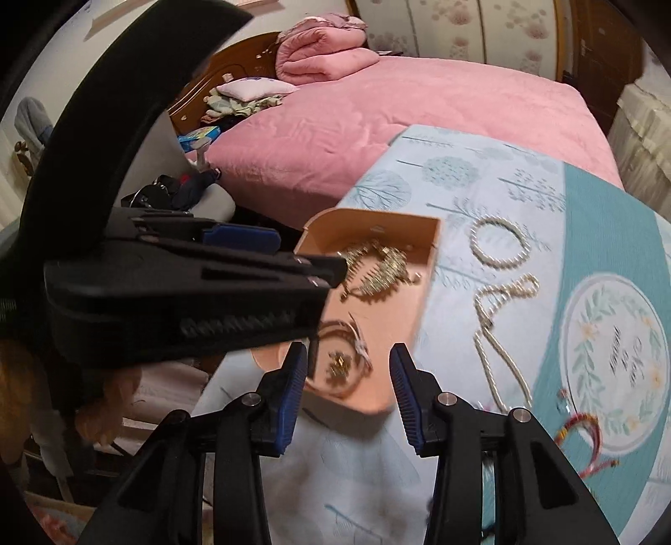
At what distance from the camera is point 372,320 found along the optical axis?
0.237 m

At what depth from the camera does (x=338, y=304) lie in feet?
0.836

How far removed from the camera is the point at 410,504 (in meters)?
0.146

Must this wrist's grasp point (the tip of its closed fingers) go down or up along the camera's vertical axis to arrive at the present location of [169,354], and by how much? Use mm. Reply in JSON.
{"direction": "up", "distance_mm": 20}

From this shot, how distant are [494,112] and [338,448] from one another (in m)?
1.026

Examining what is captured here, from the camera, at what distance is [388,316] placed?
0.235m

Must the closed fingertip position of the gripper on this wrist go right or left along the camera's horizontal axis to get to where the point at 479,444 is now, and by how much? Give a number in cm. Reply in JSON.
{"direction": "right", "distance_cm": 3.6}

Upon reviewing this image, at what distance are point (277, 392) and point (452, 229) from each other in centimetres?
26.0

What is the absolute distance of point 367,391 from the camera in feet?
0.672

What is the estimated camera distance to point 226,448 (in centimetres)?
5.3

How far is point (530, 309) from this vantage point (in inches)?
7.92

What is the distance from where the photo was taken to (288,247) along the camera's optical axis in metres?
1.223

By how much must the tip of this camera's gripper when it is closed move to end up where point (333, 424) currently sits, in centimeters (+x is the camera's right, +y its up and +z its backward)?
(-1.3, -8.0, -6.8)

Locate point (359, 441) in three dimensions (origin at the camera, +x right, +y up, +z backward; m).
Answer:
(0.010, -0.126, -0.186)

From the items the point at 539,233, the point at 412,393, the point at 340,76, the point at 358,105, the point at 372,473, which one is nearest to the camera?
the point at 412,393

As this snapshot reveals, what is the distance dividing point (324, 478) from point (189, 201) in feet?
3.354

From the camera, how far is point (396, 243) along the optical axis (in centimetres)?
26.3

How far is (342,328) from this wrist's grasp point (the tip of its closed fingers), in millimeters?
110

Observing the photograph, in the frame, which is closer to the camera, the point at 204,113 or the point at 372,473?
the point at 372,473

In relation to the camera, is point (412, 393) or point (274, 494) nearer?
point (412, 393)

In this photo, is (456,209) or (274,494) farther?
(456,209)

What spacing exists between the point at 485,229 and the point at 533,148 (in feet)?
1.762

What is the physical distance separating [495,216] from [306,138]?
0.742 meters

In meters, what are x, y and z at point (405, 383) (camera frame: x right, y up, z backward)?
(0.022, -0.035, -0.090)

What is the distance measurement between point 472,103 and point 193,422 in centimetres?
110.8

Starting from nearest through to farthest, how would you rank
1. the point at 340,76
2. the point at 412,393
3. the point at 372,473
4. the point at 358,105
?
the point at 412,393
the point at 372,473
the point at 358,105
the point at 340,76

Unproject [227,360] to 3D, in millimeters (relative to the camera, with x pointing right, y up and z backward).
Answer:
(-132, -79, -254)
